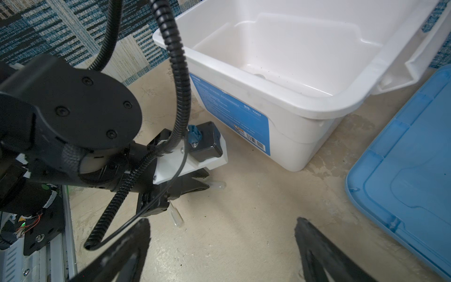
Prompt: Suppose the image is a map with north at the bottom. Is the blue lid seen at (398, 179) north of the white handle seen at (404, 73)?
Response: Yes

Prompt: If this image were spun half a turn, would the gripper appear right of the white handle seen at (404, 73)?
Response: Yes

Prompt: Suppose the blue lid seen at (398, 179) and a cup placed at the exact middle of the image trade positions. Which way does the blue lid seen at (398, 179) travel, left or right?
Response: Left

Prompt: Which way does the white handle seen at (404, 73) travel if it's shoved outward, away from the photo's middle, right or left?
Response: Right

